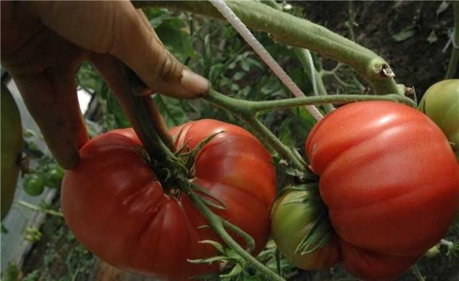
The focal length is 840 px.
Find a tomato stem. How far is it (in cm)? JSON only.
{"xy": [286, 103], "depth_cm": 55.2}
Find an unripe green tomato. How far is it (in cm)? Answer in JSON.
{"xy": [299, 227], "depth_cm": 56.3}
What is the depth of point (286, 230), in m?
0.570
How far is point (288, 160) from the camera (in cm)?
58.8
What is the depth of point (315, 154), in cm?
55.5
